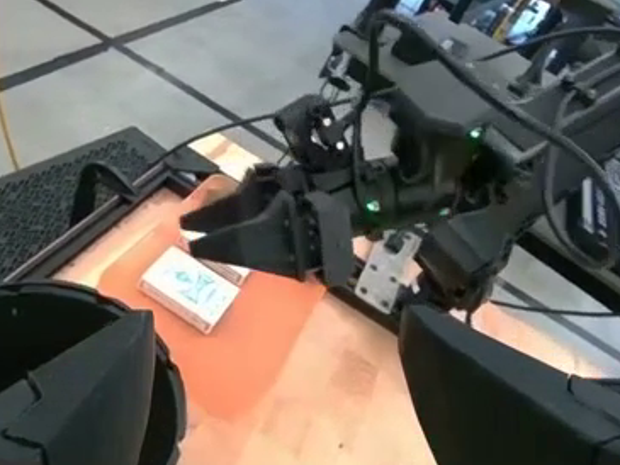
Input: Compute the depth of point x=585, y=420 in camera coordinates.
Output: Somewhere near 6.7 centimeters.
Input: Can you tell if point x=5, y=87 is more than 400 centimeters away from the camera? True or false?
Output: false
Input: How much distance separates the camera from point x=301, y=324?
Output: I'd say 63.7 centimeters.
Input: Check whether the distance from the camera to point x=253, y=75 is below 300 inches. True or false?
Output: true
